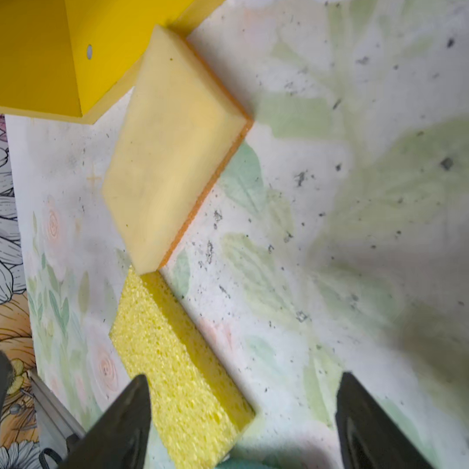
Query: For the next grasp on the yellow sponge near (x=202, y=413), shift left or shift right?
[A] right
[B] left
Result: [B] left
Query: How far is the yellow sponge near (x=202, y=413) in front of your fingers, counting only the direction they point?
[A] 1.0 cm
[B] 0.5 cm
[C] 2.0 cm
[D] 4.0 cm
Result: [D] 4.0 cm
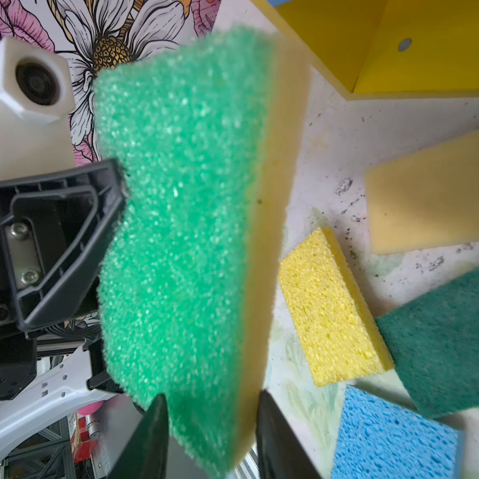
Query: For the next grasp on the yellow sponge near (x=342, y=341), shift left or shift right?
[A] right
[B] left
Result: [A] right
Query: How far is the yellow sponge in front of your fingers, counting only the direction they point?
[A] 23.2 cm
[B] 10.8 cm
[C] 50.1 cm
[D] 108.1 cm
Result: [B] 10.8 cm
